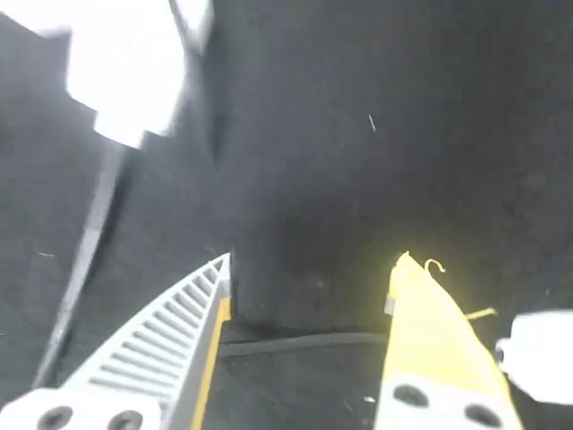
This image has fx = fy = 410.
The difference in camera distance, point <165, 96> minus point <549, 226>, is -1.4 inches.
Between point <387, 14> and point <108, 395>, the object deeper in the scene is point <387, 14>.
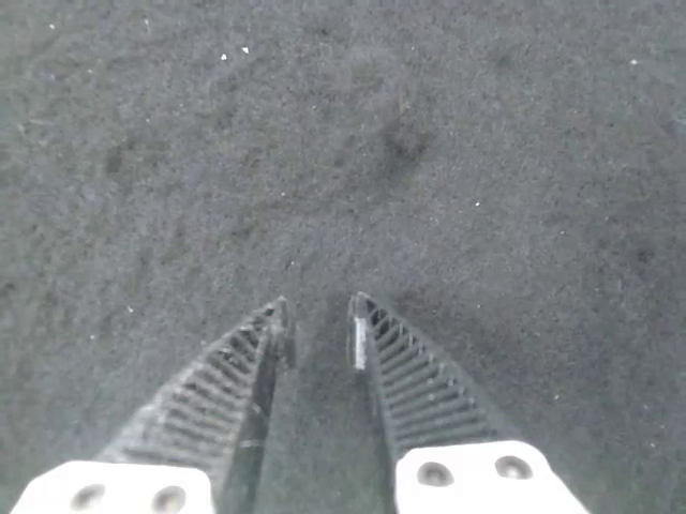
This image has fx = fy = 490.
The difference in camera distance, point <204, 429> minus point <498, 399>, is -2.2 inches.
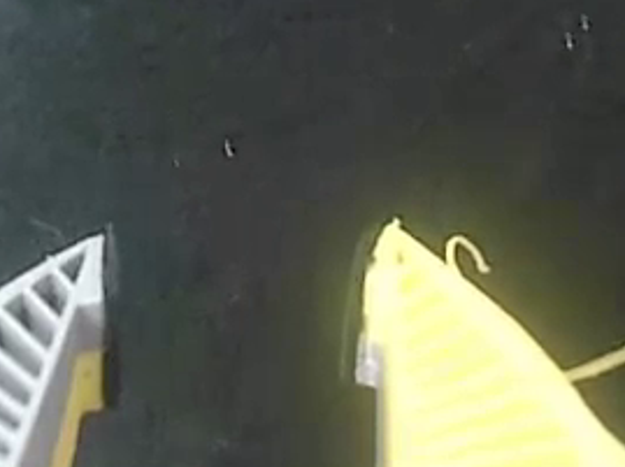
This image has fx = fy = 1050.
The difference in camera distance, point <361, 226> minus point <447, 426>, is 5.1 inches.
